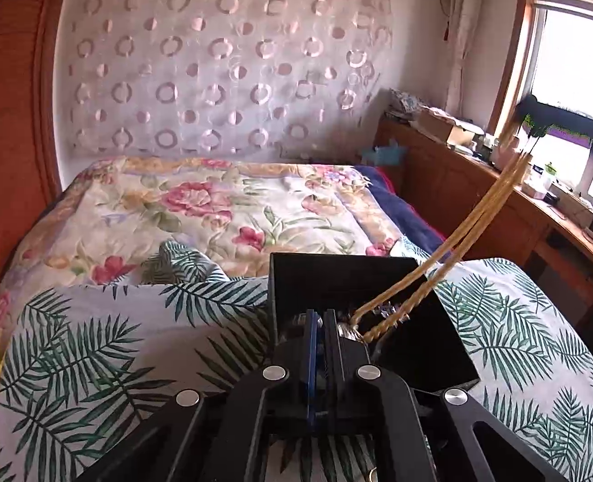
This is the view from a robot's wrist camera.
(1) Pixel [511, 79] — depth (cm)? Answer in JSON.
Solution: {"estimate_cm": 120.3}
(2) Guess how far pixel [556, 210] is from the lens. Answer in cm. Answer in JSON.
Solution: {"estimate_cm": 95.3}
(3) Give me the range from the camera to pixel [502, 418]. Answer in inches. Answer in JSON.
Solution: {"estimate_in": 6.1}
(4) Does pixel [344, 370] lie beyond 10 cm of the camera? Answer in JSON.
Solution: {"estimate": false}
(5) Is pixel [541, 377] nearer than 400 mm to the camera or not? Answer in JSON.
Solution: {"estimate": true}
